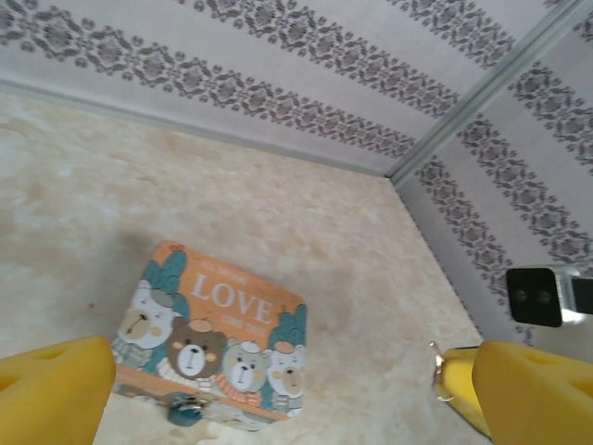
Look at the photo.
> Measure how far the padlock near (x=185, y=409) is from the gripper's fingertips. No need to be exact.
The padlock near (x=185, y=409) lies roughly 11 inches from the fingertips.
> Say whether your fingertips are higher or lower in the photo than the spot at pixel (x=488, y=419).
The fingertips are higher in the photo.
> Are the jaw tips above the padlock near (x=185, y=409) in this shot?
Yes.
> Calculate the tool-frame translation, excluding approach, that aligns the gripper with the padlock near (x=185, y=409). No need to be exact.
To center the padlock near (x=185, y=409) on the tool axis, the gripper moves 4 inches to the left and 8 inches down.
